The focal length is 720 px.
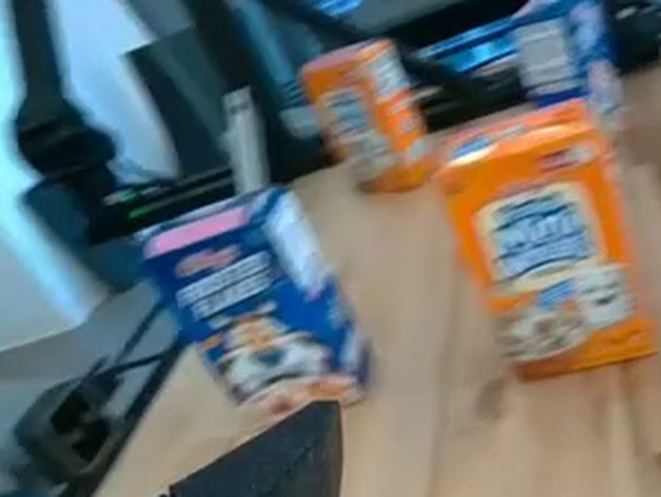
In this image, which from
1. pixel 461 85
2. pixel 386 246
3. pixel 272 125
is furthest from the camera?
pixel 272 125

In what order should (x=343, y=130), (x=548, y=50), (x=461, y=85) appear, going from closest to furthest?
(x=548, y=50) → (x=343, y=130) → (x=461, y=85)

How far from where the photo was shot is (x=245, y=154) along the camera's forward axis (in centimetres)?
77.0

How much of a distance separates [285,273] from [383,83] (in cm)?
29.6

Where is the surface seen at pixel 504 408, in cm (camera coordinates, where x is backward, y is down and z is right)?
(-34.9, 8.0, 8.7)

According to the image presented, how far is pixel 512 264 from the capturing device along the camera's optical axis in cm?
32.7

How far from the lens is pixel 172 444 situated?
1.519ft

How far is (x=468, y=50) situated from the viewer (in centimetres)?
104.4

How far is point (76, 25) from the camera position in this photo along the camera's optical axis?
3.413 metres

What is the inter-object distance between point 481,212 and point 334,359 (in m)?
0.127

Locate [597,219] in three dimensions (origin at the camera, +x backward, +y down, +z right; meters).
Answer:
(-0.298, -0.013, 0.114)

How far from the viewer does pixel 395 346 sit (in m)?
0.445

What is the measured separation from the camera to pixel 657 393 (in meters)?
0.308

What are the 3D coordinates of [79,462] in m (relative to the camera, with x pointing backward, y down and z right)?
(-0.452, 0.128, -0.147)

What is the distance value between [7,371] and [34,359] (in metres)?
0.140

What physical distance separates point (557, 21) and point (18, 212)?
117.78 inches

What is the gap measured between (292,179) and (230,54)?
0.143 meters

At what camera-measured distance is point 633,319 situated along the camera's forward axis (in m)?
0.318

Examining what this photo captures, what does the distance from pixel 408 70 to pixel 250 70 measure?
16.5 centimetres

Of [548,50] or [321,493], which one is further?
[548,50]

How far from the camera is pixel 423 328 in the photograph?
0.446m

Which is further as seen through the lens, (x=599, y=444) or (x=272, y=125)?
(x=272, y=125)

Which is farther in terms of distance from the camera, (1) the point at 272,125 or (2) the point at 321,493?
(1) the point at 272,125
